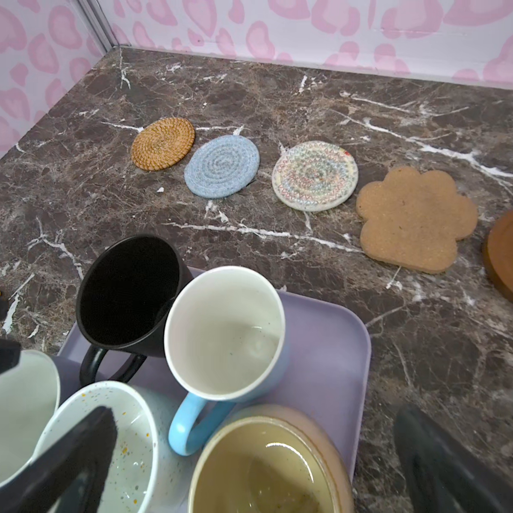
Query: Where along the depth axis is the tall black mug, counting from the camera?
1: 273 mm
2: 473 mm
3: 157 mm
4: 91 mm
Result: 1
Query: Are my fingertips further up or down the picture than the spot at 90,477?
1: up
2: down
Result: 1
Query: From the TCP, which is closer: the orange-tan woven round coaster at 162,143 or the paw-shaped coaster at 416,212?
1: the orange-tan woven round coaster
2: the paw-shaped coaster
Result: 2
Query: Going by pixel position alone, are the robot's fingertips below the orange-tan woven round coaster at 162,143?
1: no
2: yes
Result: 2
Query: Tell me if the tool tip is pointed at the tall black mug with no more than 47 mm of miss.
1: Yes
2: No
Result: 2
